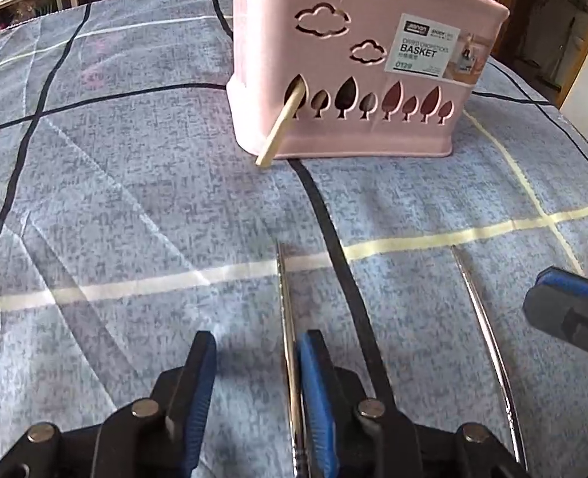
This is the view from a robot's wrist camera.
[request] I need to know: is the point at (275, 471) over 8 inches from the camera? Yes or no?
[reply] no
[request] Along the optical axis, what's the offset from the point at (459, 284) to the point at (506, 149), in inches?
[reply] 3.2 inches
[request] What's the distance to the point at (296, 313) from the camera position, in inches?
[reply] 5.3 inches
[request] How far is the point at (430, 368) from the point at (506, 149), in inches?
[reply] 7.8 inches
[request] Judging by depth only, is the point at (430, 368) nearer to the viewer than the point at (119, 72)? Yes or no?
[reply] yes
[request] From the camera, how far is the point at (47, 209), in inches?
[reply] 5.6 inches
[request] How far is the point at (119, 72) away from the point at (459, 284), in inches?
[reply] 10.6 inches
[request] what's the real distance the point at (47, 209) to the point at (296, 313)
(in inches)
[reply] 5.1 inches
